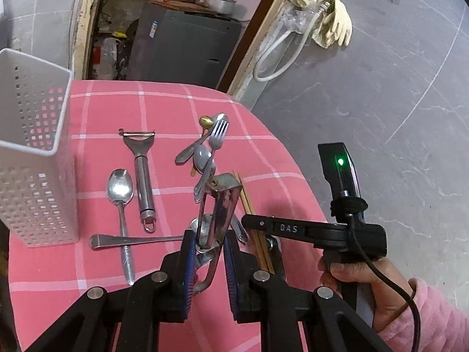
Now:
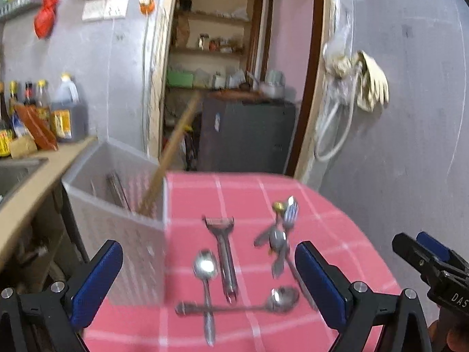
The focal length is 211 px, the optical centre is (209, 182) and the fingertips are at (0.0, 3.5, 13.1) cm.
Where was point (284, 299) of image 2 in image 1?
[206, 230]
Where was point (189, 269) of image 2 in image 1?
[103, 193]
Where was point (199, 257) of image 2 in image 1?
[112, 179]
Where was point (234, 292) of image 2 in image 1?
[151, 219]
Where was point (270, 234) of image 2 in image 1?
[195, 151]
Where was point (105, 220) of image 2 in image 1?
out of view
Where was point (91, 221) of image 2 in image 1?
out of view
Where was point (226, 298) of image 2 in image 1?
[143, 226]
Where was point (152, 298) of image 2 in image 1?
[63, 232]
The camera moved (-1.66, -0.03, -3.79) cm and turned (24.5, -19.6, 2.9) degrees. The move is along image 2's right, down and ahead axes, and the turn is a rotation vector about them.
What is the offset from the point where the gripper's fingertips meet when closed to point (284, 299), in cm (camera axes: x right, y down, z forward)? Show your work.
In image 1: (206, 230)
Lens distortion: too large to triangulate
Estimated depth ≈ 22.9 cm
Right of the camera ≈ 9.7 cm
Down from the camera ≈ 15.1 cm
From the fingertips = (right, down, depth) - fingertips = (9.7, 15.1, 22.9) - (0.0, 3.5, 13.1) = (9.7, 11.6, 9.8) cm
Is that point where the fingertips would close? no
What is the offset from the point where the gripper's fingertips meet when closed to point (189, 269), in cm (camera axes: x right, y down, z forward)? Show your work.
In image 1: (103, 193)
Lens distortion: too large to triangulate
Estimated depth ≈ 27.8 cm
Right of the camera ≈ -2.8 cm
Down from the camera ≈ 12.2 cm
From the fingertips = (right, down, depth) - fingertips = (-2.8, 12.2, 27.8) - (0.0, 3.5, 13.1) = (-2.8, 8.7, 14.7) cm
Is that point where the fingertips would close? no
